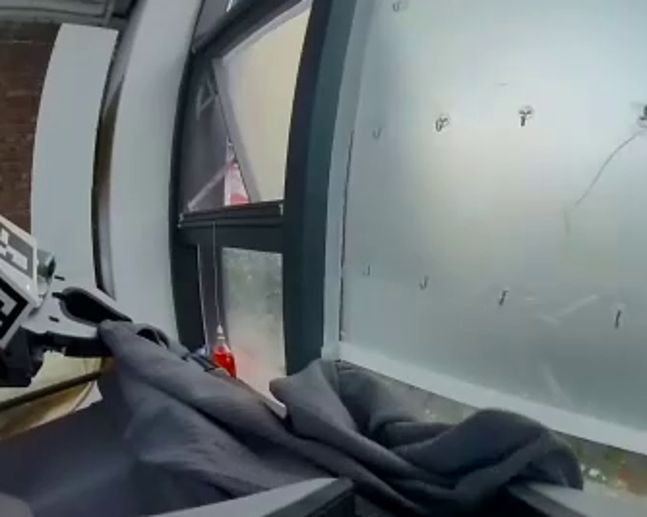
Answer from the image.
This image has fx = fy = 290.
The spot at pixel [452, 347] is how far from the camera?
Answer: 20.1 in
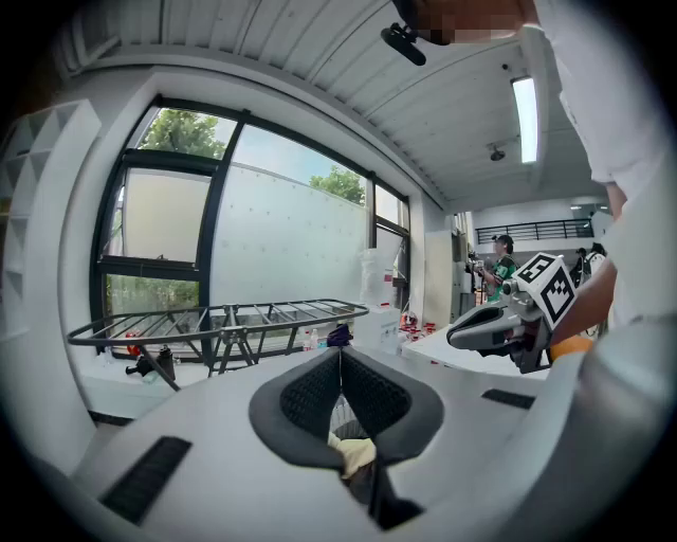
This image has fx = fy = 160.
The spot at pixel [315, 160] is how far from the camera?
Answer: 62.5 in
